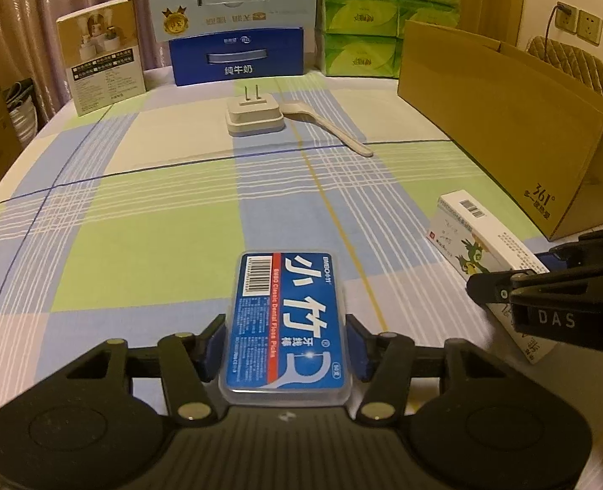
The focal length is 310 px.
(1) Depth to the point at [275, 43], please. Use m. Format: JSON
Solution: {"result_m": 0.443}
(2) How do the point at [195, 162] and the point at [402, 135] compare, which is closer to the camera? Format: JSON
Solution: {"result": "point at [195, 162]"}
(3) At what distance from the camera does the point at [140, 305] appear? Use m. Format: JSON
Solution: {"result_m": 0.175}
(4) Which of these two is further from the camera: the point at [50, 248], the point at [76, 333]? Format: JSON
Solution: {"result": "point at [50, 248]"}
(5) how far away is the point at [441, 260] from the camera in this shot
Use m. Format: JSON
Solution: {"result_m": 0.207}
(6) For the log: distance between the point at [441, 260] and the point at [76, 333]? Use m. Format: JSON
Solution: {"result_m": 0.251}
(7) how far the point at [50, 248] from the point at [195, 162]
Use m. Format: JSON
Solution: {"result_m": 0.163}
